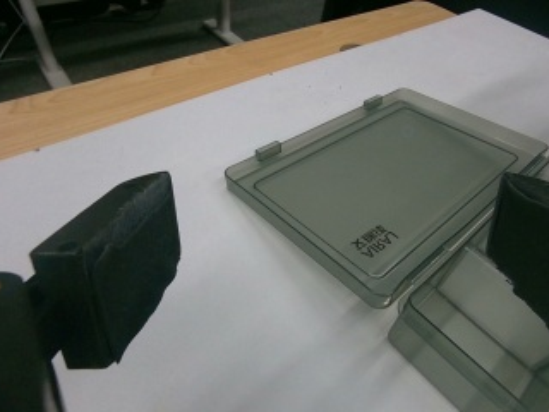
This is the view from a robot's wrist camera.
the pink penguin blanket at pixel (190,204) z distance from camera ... Not visible
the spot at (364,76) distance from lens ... 37 cm
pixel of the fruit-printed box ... Fruit-printed box not found
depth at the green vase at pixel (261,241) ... Not found
